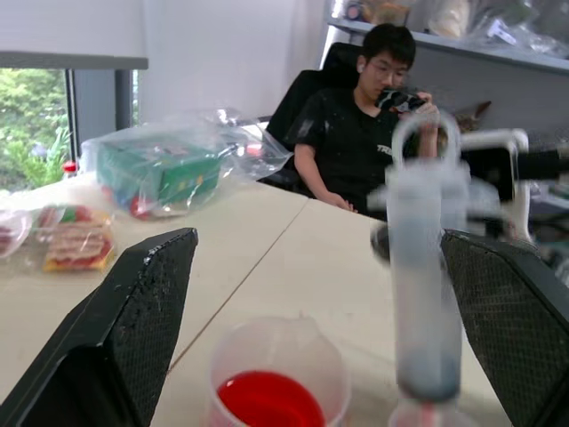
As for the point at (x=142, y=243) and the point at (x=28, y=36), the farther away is the point at (x=28, y=36).
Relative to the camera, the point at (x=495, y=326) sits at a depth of 7 cm.
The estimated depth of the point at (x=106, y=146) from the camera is 55 cm.
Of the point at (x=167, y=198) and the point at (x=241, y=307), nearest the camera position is the point at (x=241, y=307).
